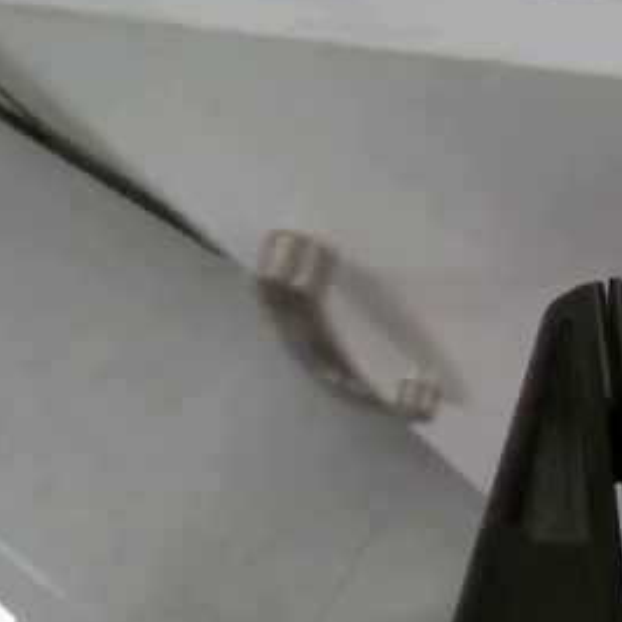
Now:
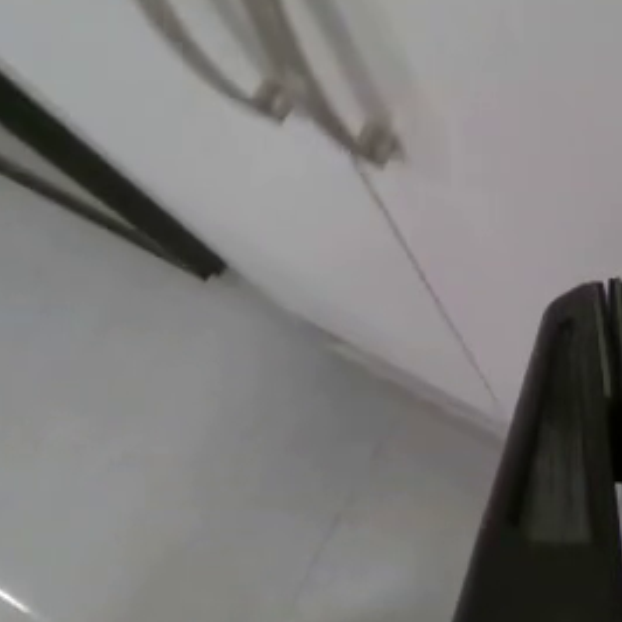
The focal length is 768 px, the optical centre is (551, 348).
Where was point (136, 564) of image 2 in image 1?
[173, 563]
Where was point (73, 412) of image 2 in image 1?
[123, 405]
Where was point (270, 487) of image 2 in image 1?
[311, 496]
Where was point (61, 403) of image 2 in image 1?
[112, 395]
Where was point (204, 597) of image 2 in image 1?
[238, 601]
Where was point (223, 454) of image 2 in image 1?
[267, 459]
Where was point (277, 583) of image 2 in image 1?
[311, 593]
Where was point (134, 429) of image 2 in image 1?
[181, 426]
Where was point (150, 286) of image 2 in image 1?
[208, 286]
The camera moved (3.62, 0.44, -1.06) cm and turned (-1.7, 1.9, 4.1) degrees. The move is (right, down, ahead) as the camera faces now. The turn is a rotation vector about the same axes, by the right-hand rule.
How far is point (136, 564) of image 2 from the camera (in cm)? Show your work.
Match in image 1: (173, 563)
Lens distortion: small
Without the rotation = (173, 563) rotated by (1.7, -1.9, -4.1) degrees = (160, 570)
Disparity in x = 160 − 136 = 24 px
Pixels from centre = 160 − 551 = -391 px
Depth = (focal length × move right − pixels from centre × move ahead) ÷ disparity = (768 × 3.62 − (-391) × (-1.06)) ÷ 24 = (2780.16 − 414.46) ÷ 24 = 2365.7 ÷ 24 = 98.6 cm
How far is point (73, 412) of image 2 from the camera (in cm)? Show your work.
Match in image 1: (123, 405)
Lens distortion: small
Without the rotation = (123, 405) rotated by (1.7, -1.9, -4.1) degrees = (95, 415)
Disparity in x = 95 − 73 = 22 px
Pixels from centre = 95 − 551 = -456 px
Depth = (focal length × move right − pixels from centre × move ahead) ÷ disparity = (768 × 3.62 − (-456) × (-1.06)) ÷ 22 = (2780.16 − 483.36) ÷ 22 = 2296.8 ÷ 22 = 104.4 cm
